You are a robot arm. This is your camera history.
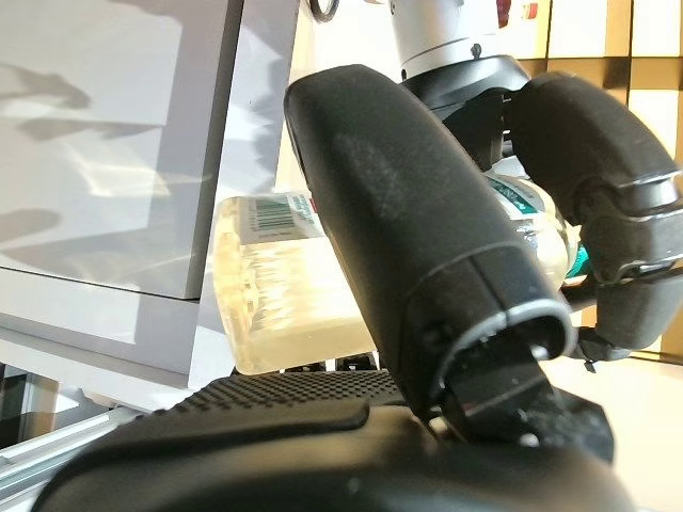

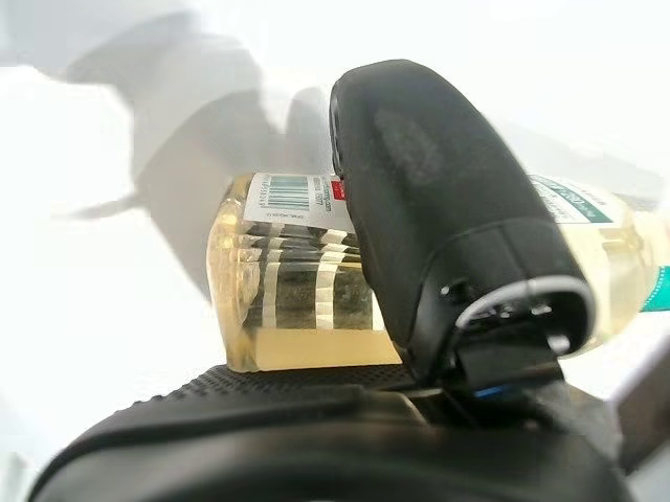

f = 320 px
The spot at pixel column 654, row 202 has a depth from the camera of 13 cm.
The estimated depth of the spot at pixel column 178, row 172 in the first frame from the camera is 20 cm.
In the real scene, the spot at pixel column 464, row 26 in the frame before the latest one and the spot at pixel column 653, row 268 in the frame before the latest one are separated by 12 cm, point to point.
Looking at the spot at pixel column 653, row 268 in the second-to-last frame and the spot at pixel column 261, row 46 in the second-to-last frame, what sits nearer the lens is the spot at pixel column 653, row 268 in the second-to-last frame.
